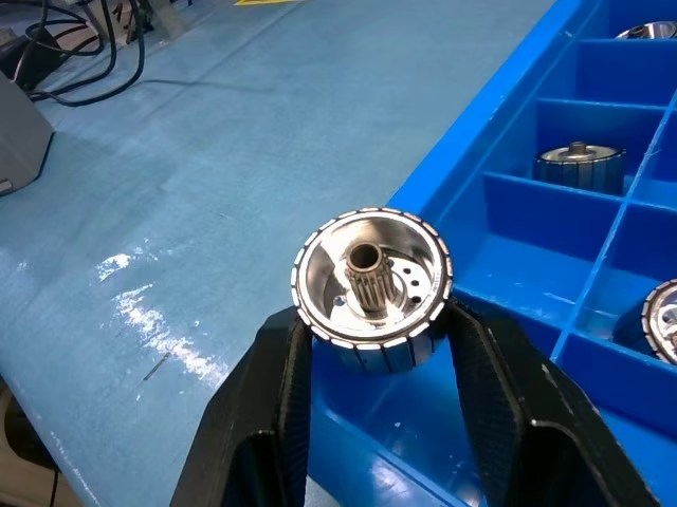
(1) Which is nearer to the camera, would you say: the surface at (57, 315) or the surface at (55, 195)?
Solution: the surface at (57, 315)
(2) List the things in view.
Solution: Metal cylindrical parts, blue divided bin, black gripper fingers, blue work surface, black cables, grey box
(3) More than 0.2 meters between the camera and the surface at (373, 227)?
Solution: no
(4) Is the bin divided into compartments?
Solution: Yes, it is.
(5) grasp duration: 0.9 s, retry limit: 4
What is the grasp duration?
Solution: The grasp duration is 0.9 s.
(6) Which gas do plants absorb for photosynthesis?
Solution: Carbon dioxide
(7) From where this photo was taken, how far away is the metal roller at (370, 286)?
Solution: 0.094 meters
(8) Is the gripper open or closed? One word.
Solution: Closed
